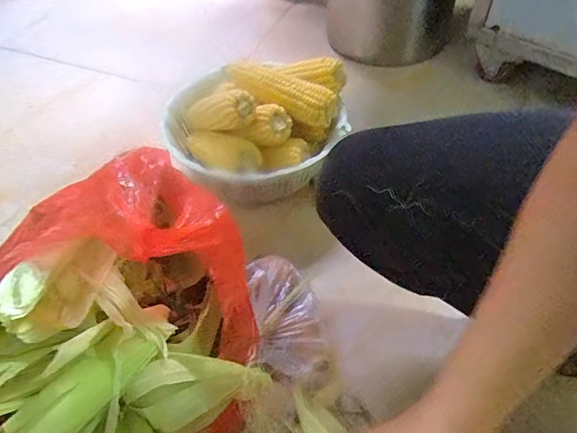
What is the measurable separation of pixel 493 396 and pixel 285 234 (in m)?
0.501

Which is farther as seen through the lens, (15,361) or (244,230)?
(244,230)

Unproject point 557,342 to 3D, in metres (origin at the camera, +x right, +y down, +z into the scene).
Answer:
(0.168, 0.079, 0.272)

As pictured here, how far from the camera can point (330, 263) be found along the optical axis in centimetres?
65.3

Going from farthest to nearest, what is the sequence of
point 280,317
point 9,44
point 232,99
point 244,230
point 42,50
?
point 42,50, point 9,44, point 244,230, point 232,99, point 280,317

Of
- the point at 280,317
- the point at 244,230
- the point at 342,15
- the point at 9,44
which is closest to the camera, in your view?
the point at 280,317

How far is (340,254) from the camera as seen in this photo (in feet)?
2.194

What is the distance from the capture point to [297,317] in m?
0.518

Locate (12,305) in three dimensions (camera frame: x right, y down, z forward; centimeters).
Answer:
(-21.7, 7.0, 34.3)

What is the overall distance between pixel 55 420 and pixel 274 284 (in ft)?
0.909

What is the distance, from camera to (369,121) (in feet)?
3.599

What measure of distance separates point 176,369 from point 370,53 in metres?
0.870

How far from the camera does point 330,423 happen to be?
1.120ft

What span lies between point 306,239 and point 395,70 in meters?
0.530

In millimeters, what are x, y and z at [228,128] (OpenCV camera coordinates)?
(-85, -126, 626)

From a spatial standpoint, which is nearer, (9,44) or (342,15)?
(342,15)

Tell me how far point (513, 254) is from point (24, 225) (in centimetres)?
46.0

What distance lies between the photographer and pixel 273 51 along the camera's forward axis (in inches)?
48.78

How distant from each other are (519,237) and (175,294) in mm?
325

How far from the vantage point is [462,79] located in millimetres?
1074

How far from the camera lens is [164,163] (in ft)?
1.279

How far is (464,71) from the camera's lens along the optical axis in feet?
3.489
